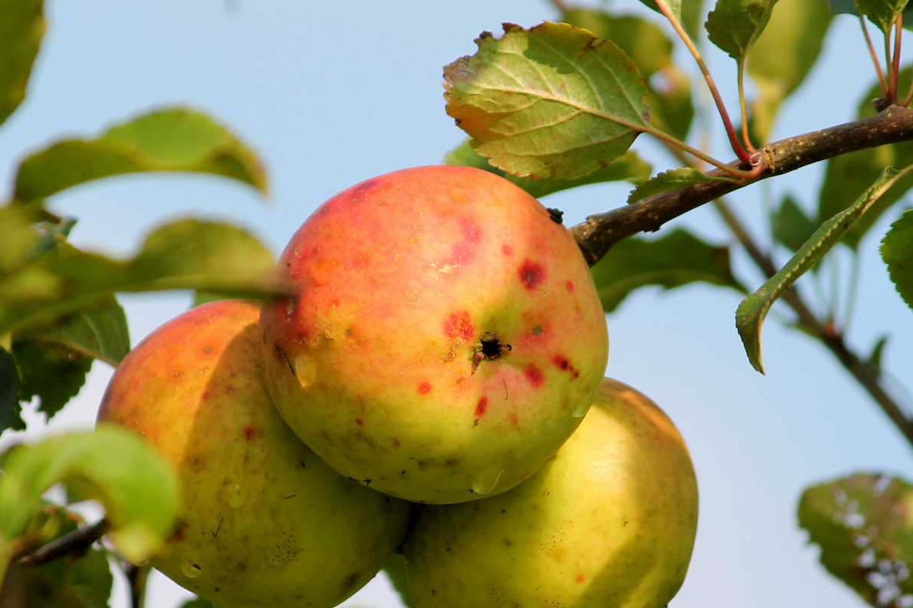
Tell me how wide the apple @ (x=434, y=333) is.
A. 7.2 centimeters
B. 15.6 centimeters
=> A
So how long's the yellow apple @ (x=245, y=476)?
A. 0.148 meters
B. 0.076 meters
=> B
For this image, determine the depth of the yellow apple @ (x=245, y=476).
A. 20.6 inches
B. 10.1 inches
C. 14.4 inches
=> C
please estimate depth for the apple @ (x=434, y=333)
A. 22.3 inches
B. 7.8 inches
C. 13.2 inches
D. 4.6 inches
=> C
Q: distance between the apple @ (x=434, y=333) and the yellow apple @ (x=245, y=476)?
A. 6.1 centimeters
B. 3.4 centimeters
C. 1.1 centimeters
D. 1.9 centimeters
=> A
